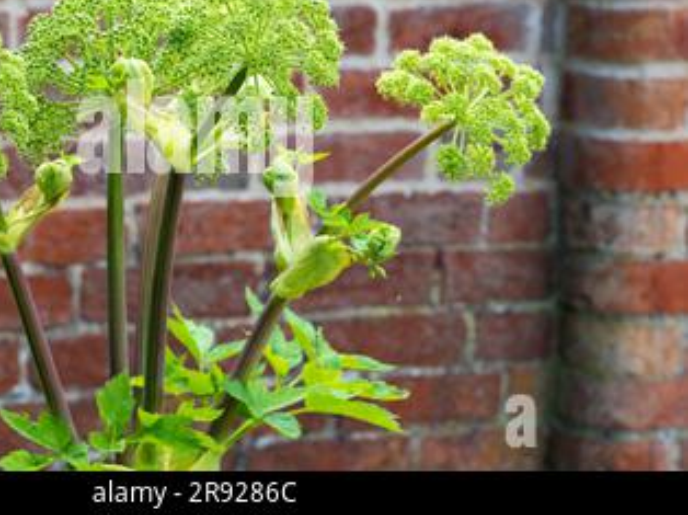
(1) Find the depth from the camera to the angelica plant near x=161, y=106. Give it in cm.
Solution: 218.9 centimeters, roughly.
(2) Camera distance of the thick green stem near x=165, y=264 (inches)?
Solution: It's 82.3 inches away.
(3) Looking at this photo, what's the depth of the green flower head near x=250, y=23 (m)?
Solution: Estimated at 2.003 meters.
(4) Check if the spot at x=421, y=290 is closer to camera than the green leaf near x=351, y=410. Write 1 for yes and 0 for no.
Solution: 0
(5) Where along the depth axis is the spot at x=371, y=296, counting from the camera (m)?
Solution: Roughly 3.563 meters.
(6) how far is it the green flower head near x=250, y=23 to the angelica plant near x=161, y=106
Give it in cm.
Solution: roughly 20.6 centimeters
